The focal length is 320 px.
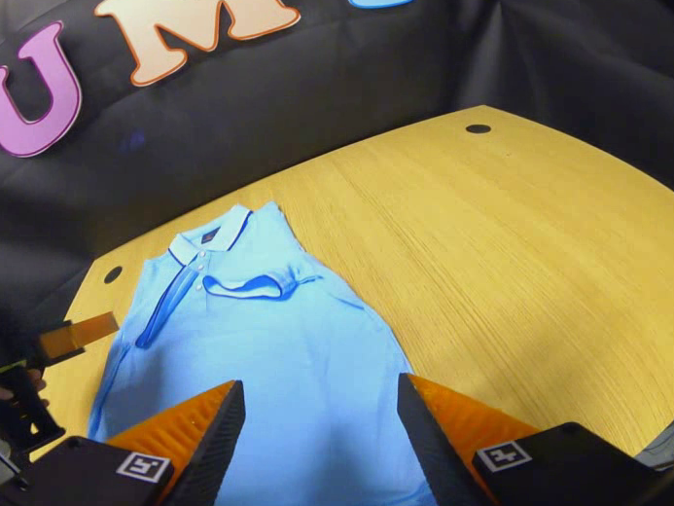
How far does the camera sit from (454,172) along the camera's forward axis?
44.7cm

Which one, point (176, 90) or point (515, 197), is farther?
point (176, 90)

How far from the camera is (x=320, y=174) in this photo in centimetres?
57.5

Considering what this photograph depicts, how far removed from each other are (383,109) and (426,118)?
0.126 meters

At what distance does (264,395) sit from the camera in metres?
0.246

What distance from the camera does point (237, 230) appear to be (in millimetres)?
506

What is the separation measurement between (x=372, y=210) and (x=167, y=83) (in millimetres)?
480

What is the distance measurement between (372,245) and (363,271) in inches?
1.87

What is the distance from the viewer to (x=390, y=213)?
412mm

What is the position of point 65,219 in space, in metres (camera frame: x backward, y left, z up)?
(-0.521, 0.634, 0.091)

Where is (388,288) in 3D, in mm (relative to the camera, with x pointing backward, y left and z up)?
(-311, -52, -41)

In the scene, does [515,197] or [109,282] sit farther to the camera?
[109,282]

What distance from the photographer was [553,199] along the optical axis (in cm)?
33.1

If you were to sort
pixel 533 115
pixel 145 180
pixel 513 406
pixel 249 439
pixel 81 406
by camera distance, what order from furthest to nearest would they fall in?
pixel 533 115 → pixel 145 180 → pixel 81 406 → pixel 249 439 → pixel 513 406

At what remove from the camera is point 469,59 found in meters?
0.606

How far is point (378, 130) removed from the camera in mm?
671

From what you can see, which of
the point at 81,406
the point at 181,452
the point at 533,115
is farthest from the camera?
the point at 533,115

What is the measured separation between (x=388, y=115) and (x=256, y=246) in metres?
0.468

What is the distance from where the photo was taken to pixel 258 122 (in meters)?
0.572

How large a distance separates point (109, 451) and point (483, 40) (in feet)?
3.279

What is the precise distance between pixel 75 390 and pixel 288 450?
13.75 inches

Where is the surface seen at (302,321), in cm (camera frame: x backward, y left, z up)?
(-30.7, 3.4, -7.9)
